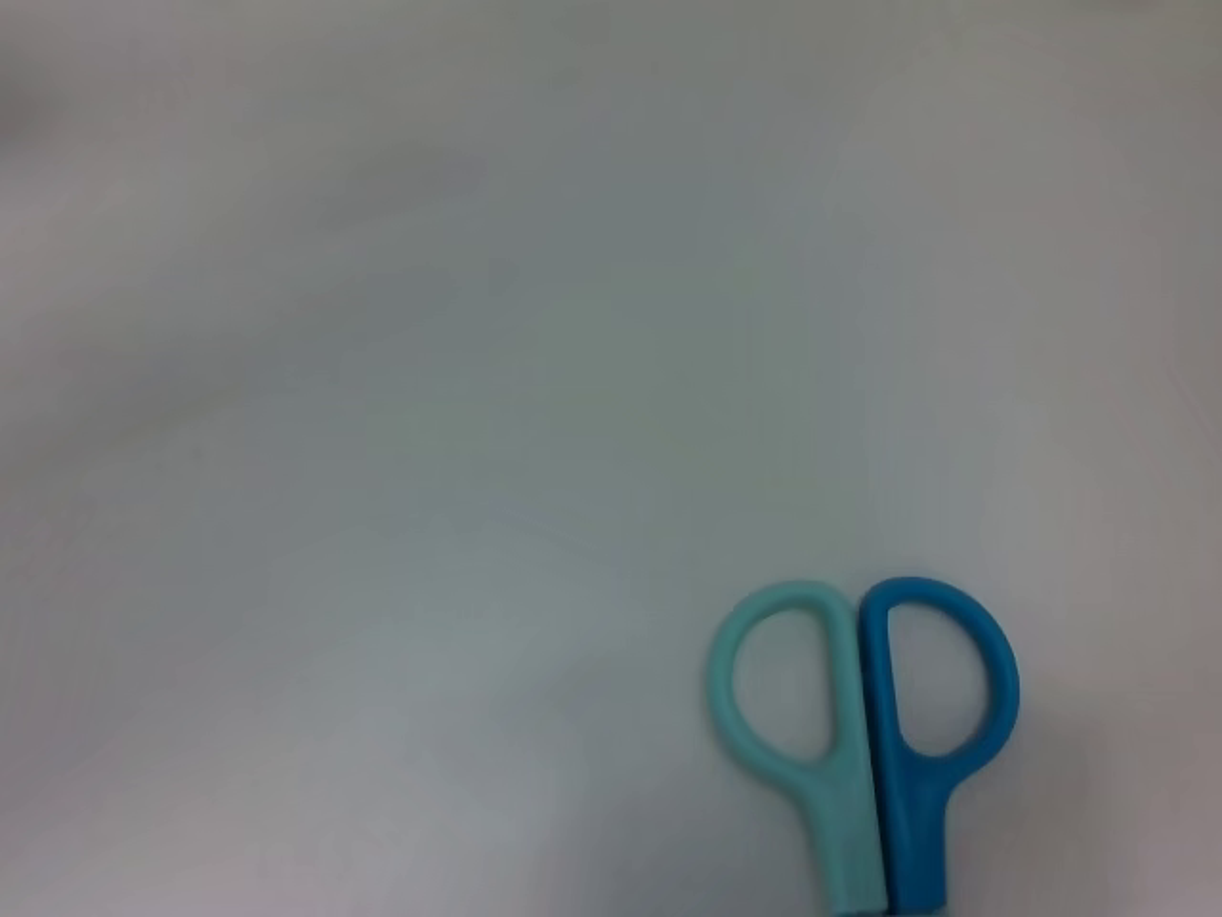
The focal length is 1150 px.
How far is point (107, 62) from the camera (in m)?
0.245
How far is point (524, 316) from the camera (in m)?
0.228
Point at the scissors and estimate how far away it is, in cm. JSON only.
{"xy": [884, 860], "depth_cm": 19.2}
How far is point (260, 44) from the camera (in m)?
0.247
